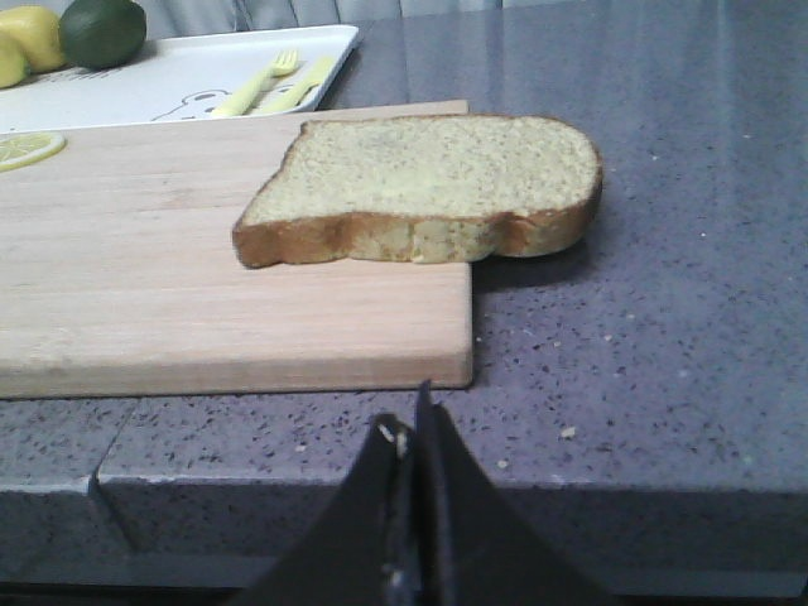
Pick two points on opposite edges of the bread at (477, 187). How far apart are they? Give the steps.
True span: about 14.1 cm
Edge pixels: (258, 193), (600, 184)
Apparent span = sqrt((600 - 258)^2 + (193 - 184)^2) = 342 px
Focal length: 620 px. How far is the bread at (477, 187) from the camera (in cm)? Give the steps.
Distance = focal length * true span / apparent span = 620 * 14.1 / 342 = 25.6 cm
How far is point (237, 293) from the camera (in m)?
0.236
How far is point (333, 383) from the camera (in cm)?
20.5
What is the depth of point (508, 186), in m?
0.251
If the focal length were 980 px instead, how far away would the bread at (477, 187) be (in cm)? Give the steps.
Distance = focal length * true span / apparent span = 980 * 14.1 / 342 = 40.4 cm
